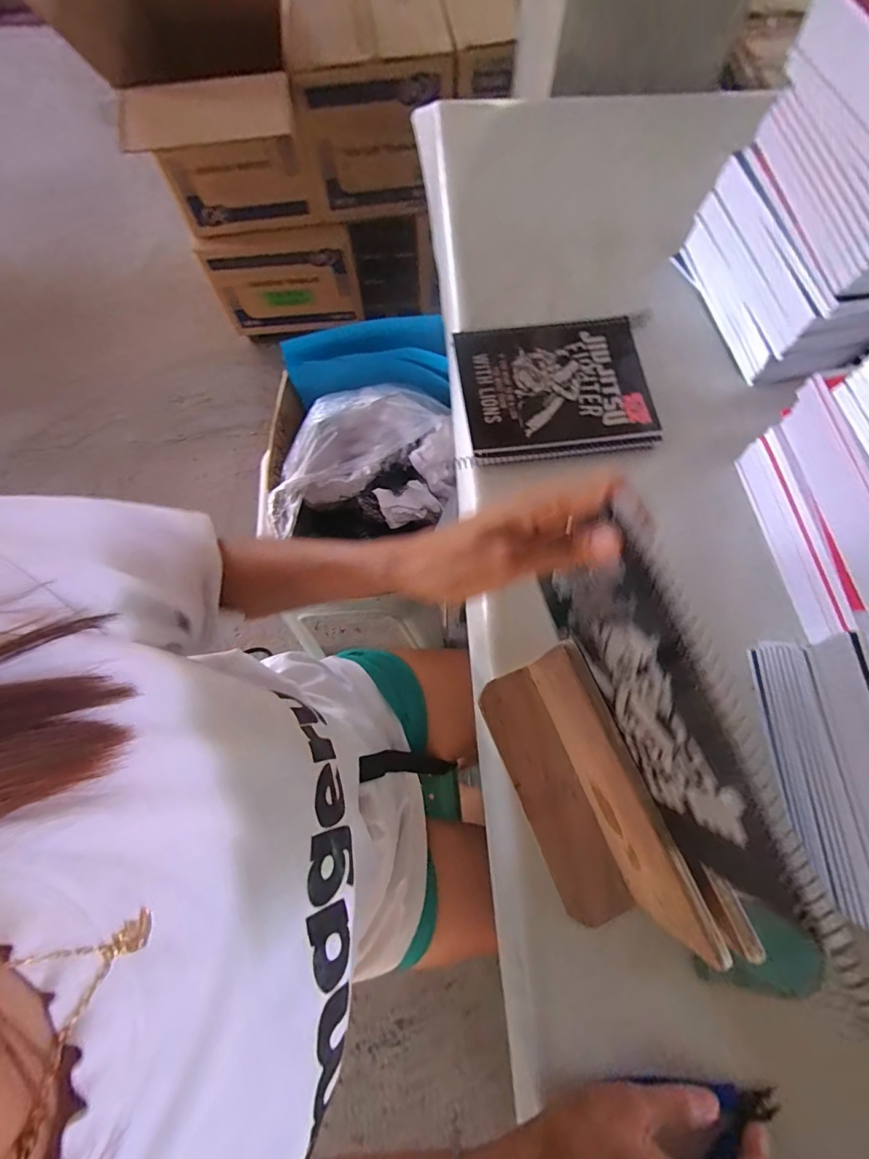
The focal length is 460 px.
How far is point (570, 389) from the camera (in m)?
0.48
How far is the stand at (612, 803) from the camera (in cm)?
32.4
